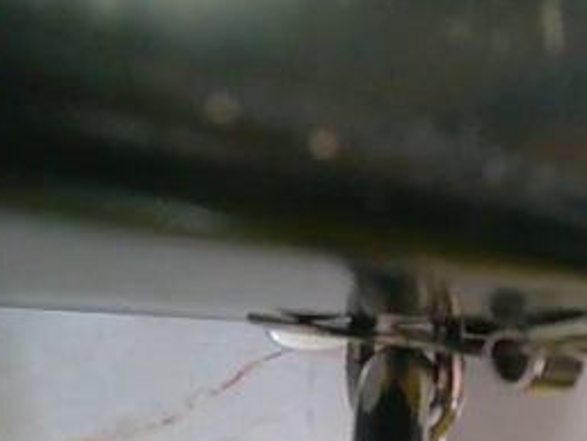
What depth would a depth sensor at the camera report for the spot at pixel x=206, y=362? Measure in centimeters.
12.0 centimeters
So how far away from us is the spot at pixel x=138, y=439 in this picture? Measure in centimeters.
11.2 centimeters
Compare the spot at pixel x=382, y=83 with the spot at pixel x=122, y=343: which one is closer to the camera?
The spot at pixel x=382, y=83
What is the true 3D distance from the spot at pixel x=49, y=364 to the spot at pixel x=122, y=343? Measure in centimeters.
0.9 centimeters
I want to know how far the spot at pixel x=416, y=238 is from the camera. Measure in centimeters.
4.6 centimeters
The spot at pixel x=49, y=364 is how far from the camera? Measure in centimeters.
10.7 centimeters
The spot at pixel x=316, y=49 — depth? Measure in centimeters.
4.3 centimeters
